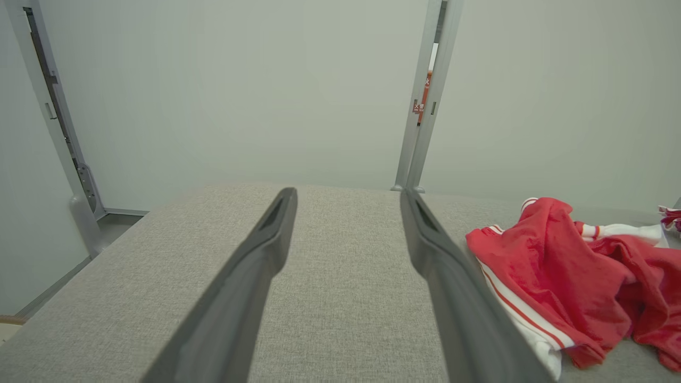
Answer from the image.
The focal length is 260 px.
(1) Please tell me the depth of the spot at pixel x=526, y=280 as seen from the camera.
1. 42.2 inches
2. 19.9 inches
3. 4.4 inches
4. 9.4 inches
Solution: 4.
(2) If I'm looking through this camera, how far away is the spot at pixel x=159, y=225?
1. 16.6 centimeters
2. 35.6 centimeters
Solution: 2.
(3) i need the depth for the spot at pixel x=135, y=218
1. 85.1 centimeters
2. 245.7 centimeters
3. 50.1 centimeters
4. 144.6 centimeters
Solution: 1.
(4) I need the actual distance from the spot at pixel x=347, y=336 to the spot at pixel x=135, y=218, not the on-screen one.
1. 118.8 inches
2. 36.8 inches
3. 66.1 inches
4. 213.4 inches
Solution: 2.
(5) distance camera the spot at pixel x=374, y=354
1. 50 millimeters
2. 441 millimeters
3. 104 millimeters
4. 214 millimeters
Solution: 4.
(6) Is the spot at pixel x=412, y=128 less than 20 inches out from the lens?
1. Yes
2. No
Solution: 2.
